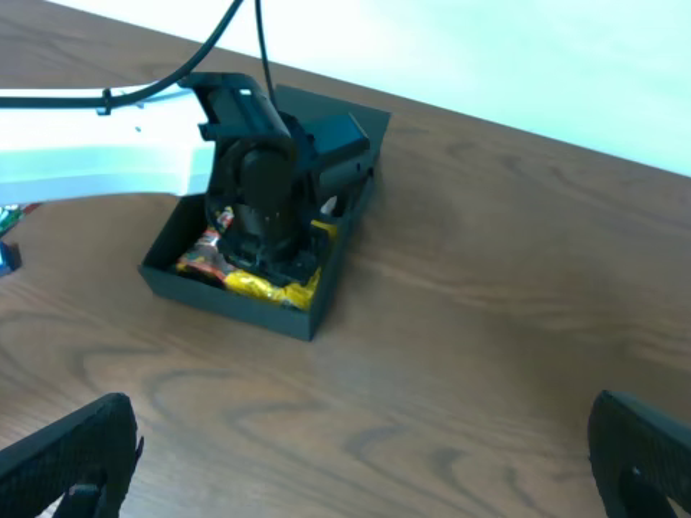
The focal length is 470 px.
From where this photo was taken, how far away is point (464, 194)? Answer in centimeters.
69.7
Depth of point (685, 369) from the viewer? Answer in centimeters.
57.8
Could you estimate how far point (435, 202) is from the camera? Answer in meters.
0.687
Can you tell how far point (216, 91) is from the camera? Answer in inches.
12.9
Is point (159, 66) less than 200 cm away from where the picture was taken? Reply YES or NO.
YES
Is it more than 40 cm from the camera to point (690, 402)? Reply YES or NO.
YES
